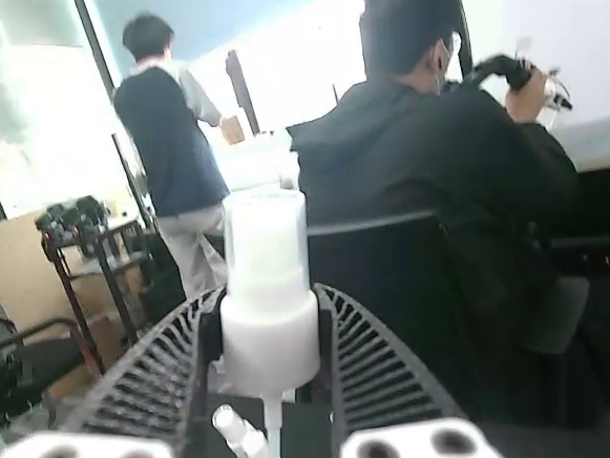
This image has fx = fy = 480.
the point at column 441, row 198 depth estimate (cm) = 66.8
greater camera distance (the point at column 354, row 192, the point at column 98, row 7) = point at column 98, row 7
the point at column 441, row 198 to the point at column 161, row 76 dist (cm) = 131.7
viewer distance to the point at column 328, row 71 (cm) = 217.0
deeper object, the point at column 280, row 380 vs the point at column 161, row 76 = point at column 161, row 76
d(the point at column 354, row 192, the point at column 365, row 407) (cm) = 63.4
